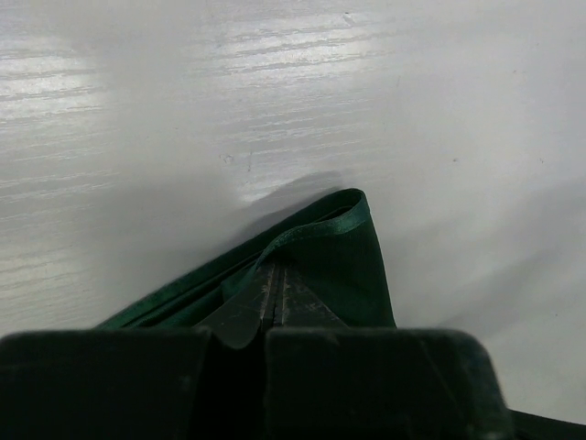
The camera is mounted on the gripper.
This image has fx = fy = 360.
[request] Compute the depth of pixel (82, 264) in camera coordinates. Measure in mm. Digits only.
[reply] 127
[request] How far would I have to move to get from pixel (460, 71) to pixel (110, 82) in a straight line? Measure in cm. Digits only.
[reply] 13.9
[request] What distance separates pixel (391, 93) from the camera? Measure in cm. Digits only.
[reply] 14.7
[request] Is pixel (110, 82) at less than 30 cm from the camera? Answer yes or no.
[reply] Yes
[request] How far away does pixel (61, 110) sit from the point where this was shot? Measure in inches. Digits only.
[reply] 4.3
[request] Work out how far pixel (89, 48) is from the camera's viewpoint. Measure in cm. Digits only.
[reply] 10.5
